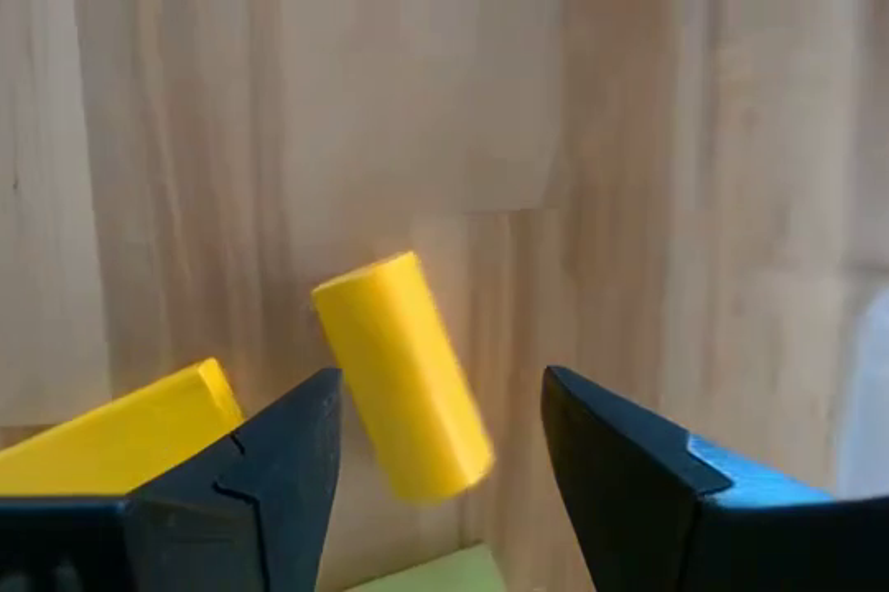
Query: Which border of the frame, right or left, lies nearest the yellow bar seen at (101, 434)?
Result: left
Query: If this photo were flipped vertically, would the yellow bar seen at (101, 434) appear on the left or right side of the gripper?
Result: left
